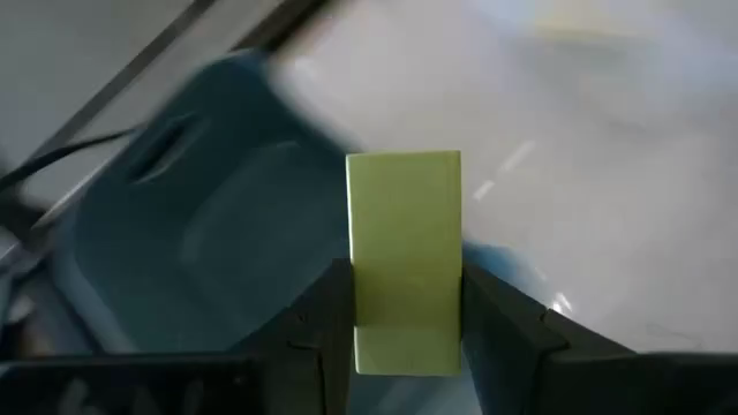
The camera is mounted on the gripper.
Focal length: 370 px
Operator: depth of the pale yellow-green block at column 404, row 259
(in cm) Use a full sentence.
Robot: In this image, the depth of the pale yellow-green block at column 404, row 259 is roughly 10.4 cm.
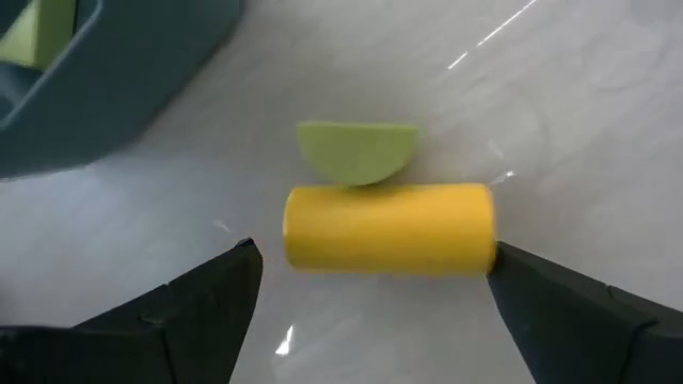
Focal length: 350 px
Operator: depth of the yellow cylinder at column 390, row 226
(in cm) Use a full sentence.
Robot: In this image, the depth of the yellow cylinder at column 390, row 226 is roughly 10.6 cm.
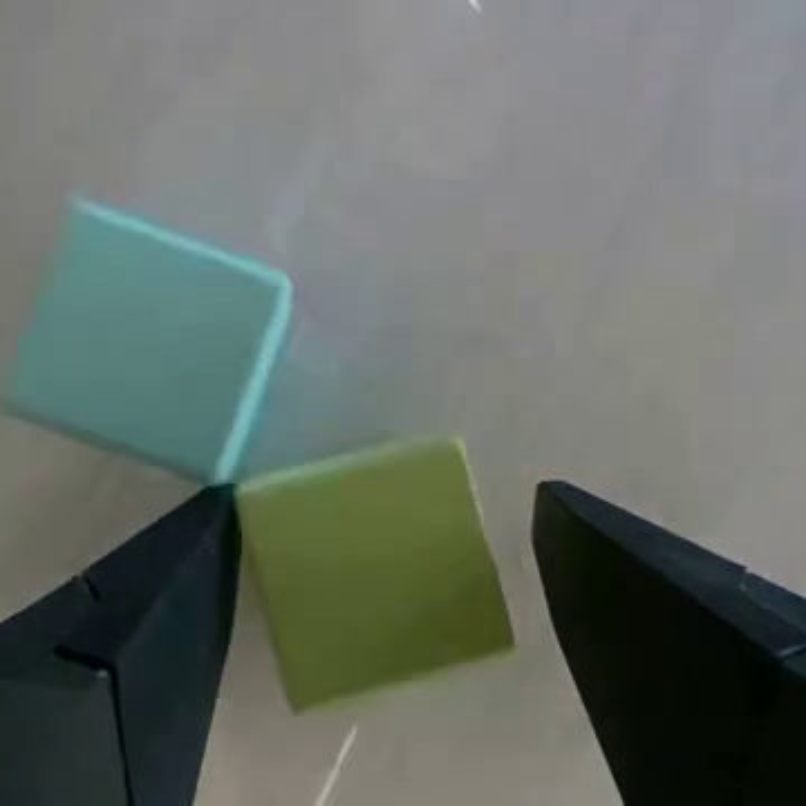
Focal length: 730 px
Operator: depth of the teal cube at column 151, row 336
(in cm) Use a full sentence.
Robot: In this image, the depth of the teal cube at column 151, row 336 is roughly 9.7 cm.
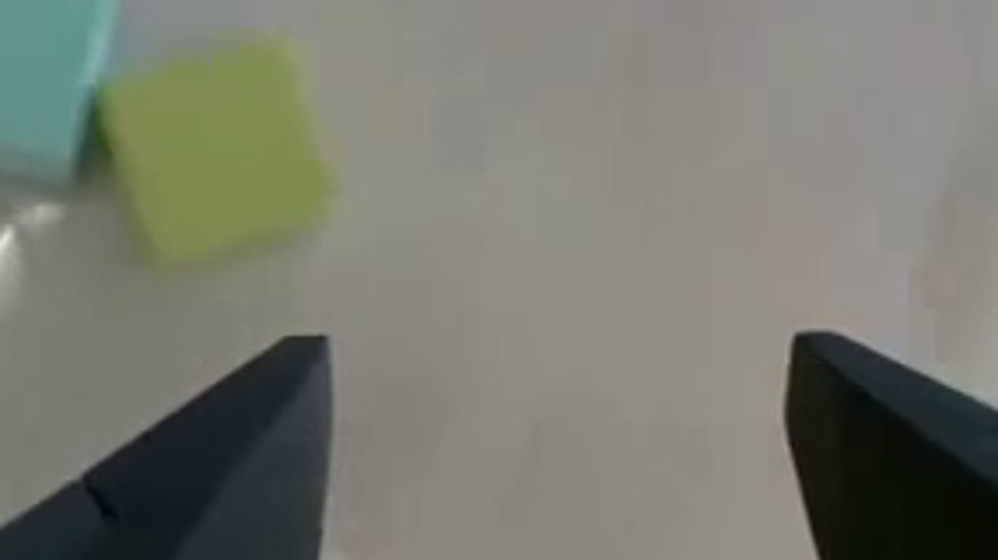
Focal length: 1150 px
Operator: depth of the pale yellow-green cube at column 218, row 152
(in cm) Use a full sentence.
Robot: In this image, the depth of the pale yellow-green cube at column 218, row 152 is roughly 18.8 cm.
